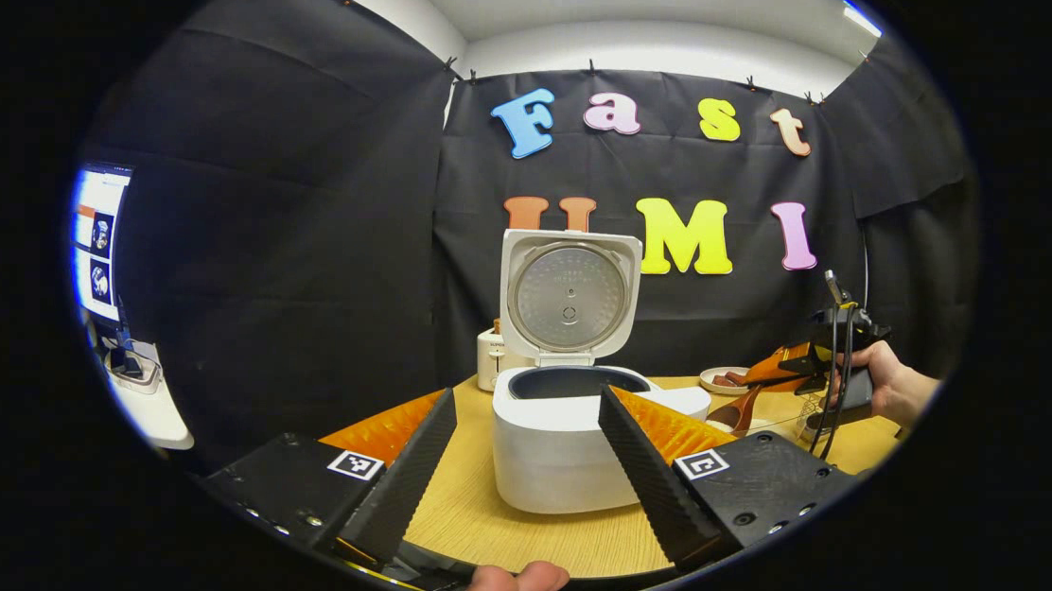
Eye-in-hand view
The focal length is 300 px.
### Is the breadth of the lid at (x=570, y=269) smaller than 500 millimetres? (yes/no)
Yes

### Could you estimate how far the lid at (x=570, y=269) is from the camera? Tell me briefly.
In camera coordinates, the lid at (x=570, y=269) has a depth of 0.472 metres.

